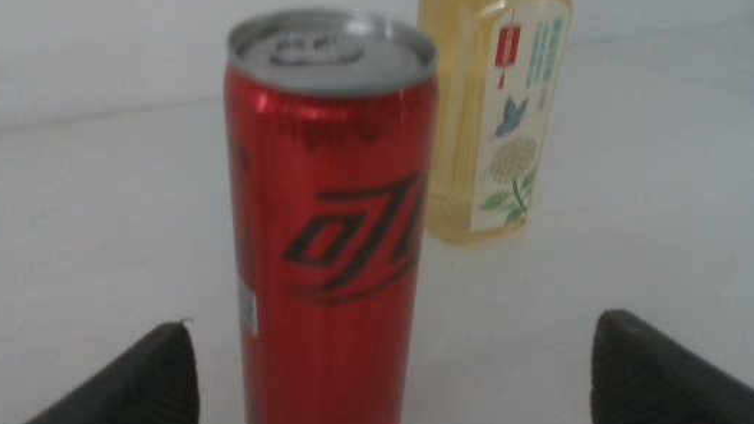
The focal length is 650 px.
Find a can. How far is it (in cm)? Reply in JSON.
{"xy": [331, 85], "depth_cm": 15.0}
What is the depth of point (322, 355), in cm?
18.9
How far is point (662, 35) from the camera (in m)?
0.64
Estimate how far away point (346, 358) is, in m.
0.19
